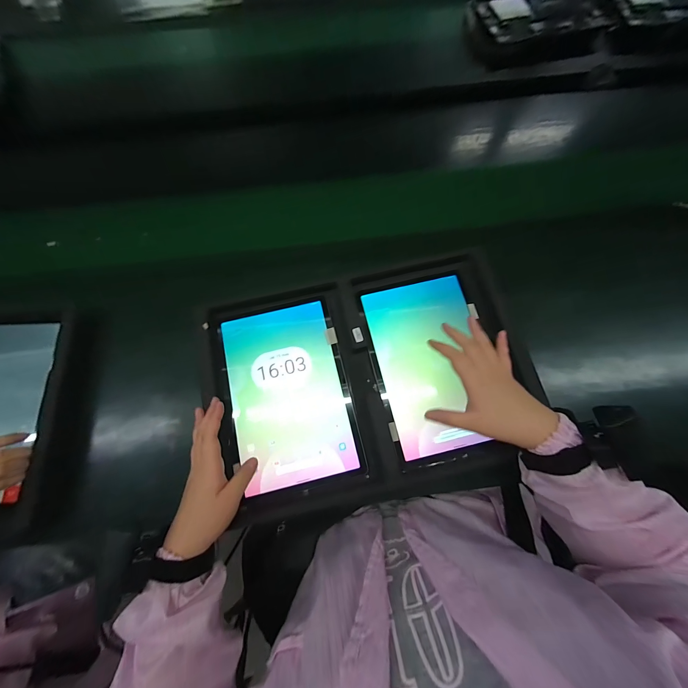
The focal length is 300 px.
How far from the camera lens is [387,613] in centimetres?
25.3

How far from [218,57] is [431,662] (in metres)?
1.400

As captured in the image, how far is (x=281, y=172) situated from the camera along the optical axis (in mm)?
1205

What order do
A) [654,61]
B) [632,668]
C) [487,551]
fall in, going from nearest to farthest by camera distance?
[632,668]
[487,551]
[654,61]

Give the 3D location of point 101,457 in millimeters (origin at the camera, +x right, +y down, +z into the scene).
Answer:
(-333, 155, 412)

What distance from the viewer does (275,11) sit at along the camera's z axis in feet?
2.914

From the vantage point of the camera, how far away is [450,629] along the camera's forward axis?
9.05 inches

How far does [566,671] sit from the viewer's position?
18.5 centimetres

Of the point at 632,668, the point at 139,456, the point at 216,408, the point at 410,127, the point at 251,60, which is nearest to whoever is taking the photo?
the point at 632,668

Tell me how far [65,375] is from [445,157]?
1.314 m

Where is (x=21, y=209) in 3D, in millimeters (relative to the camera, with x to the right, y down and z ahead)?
(-750, -314, 700)

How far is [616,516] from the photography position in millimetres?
291

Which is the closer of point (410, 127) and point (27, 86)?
point (27, 86)

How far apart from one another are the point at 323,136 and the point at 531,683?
54.75 inches

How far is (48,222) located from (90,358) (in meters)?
0.500

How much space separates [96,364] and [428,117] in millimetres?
1240

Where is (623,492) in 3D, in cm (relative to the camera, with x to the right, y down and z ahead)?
(27.1, 14.4, 29.2)

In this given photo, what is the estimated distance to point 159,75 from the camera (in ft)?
2.929

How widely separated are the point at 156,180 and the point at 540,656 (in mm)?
1344

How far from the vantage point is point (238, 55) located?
0.947 meters

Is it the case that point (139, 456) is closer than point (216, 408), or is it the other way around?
point (216, 408)

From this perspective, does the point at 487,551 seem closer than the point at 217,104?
Yes

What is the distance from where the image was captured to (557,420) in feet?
1.055
